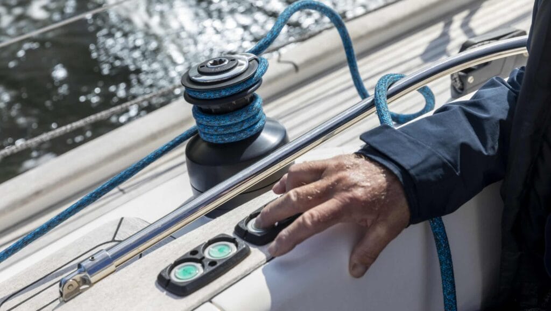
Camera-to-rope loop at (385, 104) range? 1236 millimetres
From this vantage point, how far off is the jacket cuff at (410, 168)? 1114 millimetres
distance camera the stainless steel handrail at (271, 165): 1184 millimetres
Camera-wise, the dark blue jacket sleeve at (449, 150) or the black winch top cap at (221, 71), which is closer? The dark blue jacket sleeve
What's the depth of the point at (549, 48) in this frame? 1114 millimetres
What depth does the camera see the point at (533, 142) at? 1146 millimetres
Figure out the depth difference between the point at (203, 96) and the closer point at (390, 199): 198 millimetres
